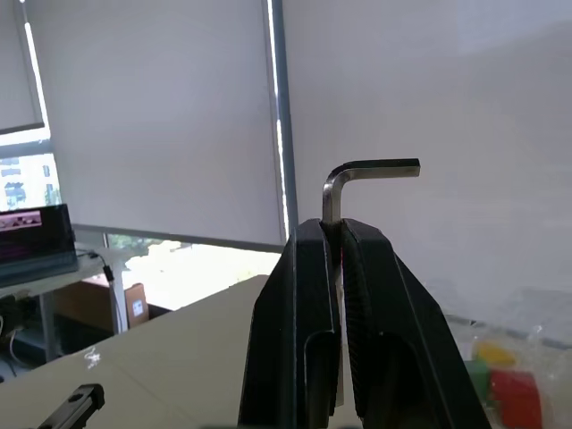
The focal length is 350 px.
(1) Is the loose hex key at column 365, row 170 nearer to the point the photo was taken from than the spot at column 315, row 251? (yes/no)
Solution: No
